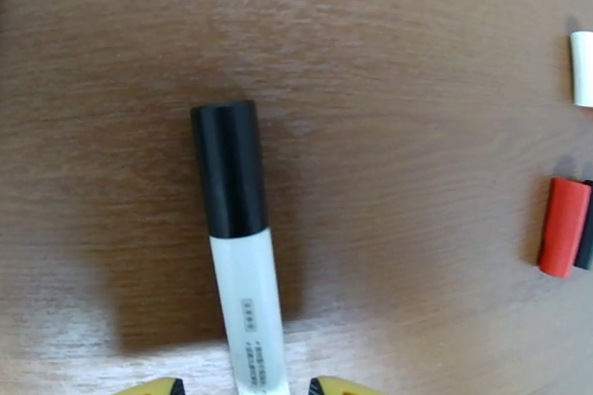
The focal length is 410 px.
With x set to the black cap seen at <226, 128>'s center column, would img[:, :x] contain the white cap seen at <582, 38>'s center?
no
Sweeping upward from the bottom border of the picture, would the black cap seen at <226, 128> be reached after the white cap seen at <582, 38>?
no
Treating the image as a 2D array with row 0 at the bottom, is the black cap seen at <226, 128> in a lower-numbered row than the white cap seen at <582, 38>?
yes
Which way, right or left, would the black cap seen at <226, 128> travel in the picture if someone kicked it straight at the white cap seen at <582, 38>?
right
